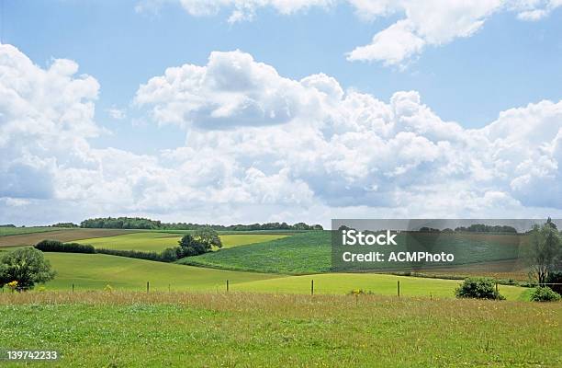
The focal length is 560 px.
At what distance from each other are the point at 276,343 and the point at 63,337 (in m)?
8.20

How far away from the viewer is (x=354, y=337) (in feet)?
71.3

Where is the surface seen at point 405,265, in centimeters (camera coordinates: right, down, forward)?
(1619, 1057, 7281)

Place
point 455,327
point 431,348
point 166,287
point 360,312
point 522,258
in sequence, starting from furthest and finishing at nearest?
point 166,287
point 522,258
point 360,312
point 455,327
point 431,348

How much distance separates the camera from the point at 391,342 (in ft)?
67.5

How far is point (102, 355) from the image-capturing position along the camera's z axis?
18109mm

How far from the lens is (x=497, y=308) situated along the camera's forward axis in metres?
32.3

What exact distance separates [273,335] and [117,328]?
660 cm

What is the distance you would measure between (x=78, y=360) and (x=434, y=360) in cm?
1115

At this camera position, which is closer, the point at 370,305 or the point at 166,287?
the point at 370,305

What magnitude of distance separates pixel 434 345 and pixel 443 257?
172ft

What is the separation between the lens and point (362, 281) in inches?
2579

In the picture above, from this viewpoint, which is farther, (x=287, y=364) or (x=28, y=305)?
(x=28, y=305)

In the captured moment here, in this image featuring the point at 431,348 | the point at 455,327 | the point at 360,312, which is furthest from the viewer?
the point at 360,312

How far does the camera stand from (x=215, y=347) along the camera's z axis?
64.6 feet

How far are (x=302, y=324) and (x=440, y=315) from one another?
7.87m

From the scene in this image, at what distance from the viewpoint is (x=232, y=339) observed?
20.8 metres

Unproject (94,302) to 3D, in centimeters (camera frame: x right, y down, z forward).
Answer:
(-1079, 681, 3231)

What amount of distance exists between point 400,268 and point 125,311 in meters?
50.7

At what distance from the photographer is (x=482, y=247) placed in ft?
220

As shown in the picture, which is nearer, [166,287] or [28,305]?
[28,305]

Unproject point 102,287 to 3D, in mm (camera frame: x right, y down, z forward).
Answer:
(-23971, 13865, 75125)

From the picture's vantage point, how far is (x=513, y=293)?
51.0 metres
